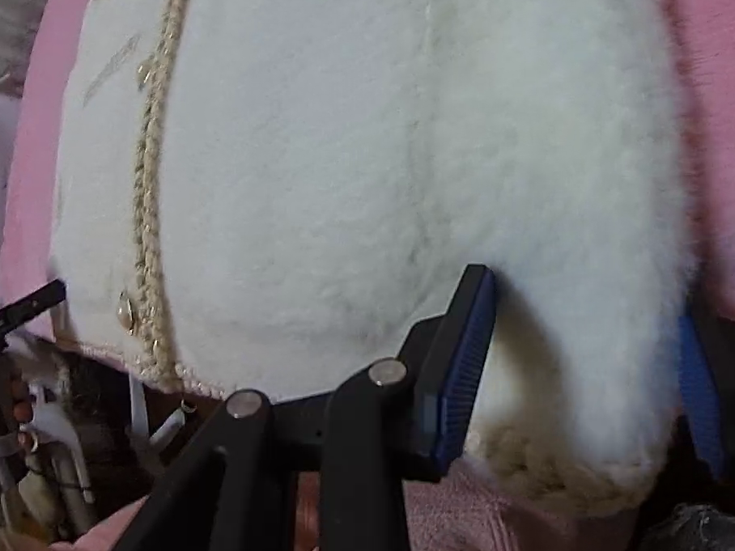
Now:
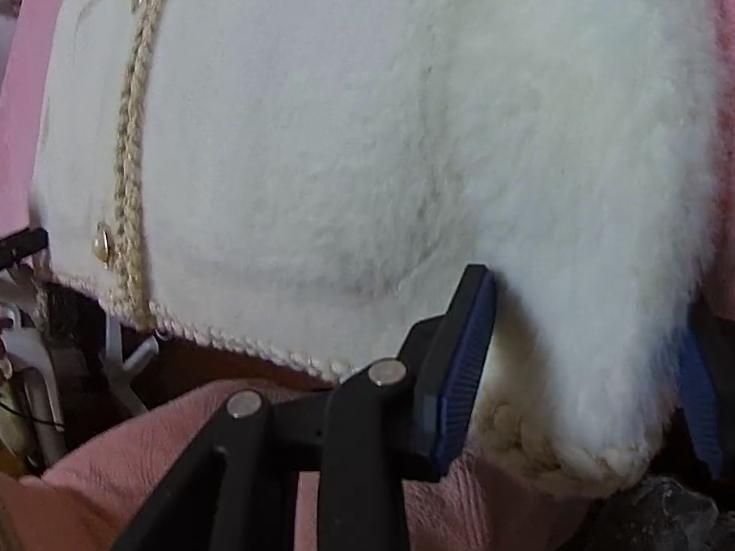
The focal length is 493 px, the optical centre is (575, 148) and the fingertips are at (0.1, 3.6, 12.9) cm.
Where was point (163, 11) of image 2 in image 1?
[168, 88]
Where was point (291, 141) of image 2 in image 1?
[294, 201]
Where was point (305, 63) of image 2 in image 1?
[303, 128]
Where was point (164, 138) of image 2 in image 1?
[178, 208]
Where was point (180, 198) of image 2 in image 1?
[197, 263]
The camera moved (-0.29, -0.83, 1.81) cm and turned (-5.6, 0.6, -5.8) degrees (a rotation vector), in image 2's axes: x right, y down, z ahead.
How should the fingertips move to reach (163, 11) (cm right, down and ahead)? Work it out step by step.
Same point in image 1: (168, 88)
Lens distortion: too large to triangulate
Depth by eye: about 17.0 cm
Right of the camera: about -20.1 cm
Down from the camera: about -6.7 cm
Offset = (right, down, depth) - fingertips = (-20.1, -6.7, 17.0) - (0.1, 3.6, 12.9) = (-20.2, -10.3, 4.1) cm
Would closing now pinch that exact spot? no
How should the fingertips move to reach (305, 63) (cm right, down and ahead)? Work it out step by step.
Same point in image 1: (303, 128)
Lens distortion: too large to triangulate
Depth by eye: about 13.9 cm
Right of the camera: about -8.6 cm
Down from the camera: about -2.7 cm
Offset = (right, down, depth) - fingertips = (-8.6, -2.7, 13.9) - (0.1, 3.6, 12.9) = (-8.7, -6.3, 1.0) cm
Would closing now pinch that exact spot? no
